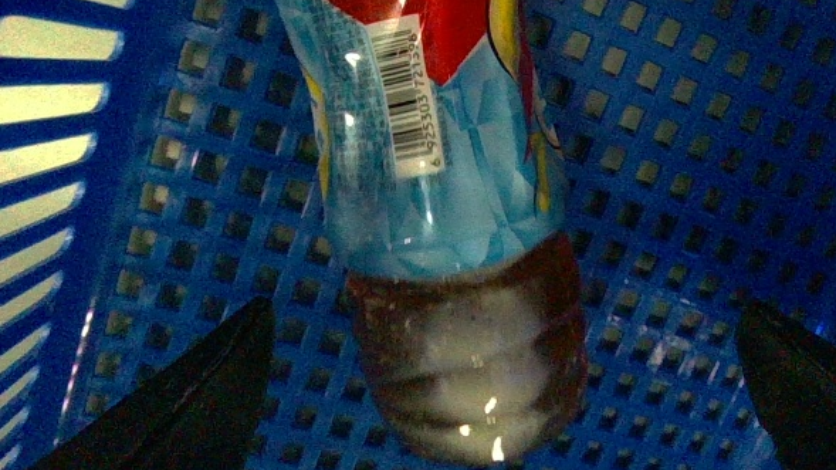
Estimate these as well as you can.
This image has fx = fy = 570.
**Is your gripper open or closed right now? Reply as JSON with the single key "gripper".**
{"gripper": "open"}

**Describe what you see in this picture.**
A plastic bottle with a light blue and red label and dark contents lies in a blue plastic basket with a grid of holes, between two dark gripper fingers.

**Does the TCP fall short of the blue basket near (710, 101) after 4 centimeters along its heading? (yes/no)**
yes

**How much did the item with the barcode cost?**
I can't tell what it cost from the photo.

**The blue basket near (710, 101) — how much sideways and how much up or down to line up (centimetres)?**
7.7 to the right / 0.2 up

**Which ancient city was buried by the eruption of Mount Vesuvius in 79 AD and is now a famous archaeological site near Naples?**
That city was Pompeii.

